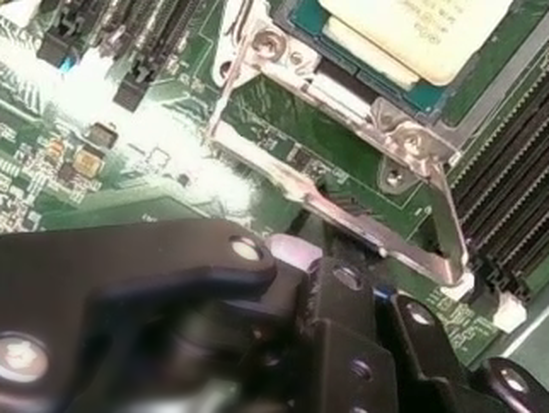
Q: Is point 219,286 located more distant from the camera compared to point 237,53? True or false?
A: False
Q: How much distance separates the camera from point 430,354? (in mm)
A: 121
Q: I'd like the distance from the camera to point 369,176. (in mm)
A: 201
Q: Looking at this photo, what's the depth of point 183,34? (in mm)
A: 185
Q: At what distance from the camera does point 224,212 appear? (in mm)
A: 207
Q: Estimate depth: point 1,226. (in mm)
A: 210
